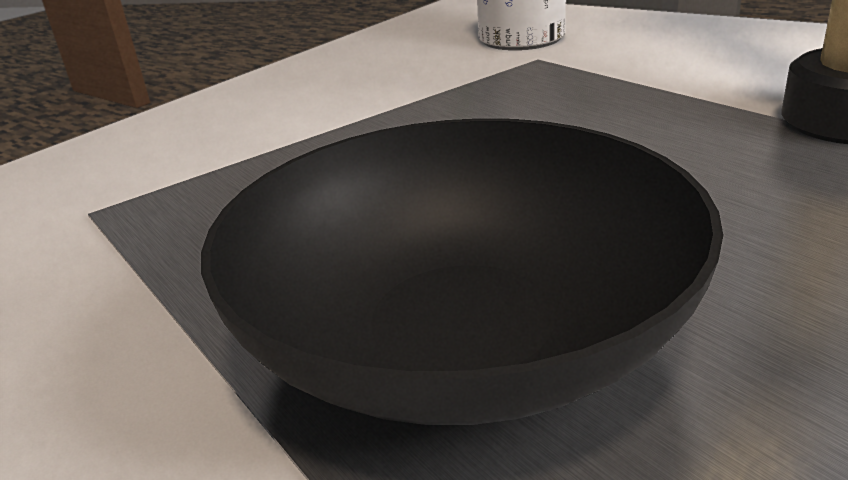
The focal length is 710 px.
The z-distance from the camera to the bowl @ column 463, row 267 is 302 mm.
Along the camera's viewing axis, the spot at column 525, row 453 is 217 mm out.
distance from the spot at column 192, row 241 to the bowl @ column 463, row 267 is roughly 140 mm
In this photo, of the spot at column 404, row 112 and the spot at column 691, row 251, the one closer to the camera is the spot at column 691, row 251.
The spot at column 204, row 293 has a depth from the camera of 309 mm.
The distance between the camera and the spot at column 243, row 245 comes out to 269 mm.
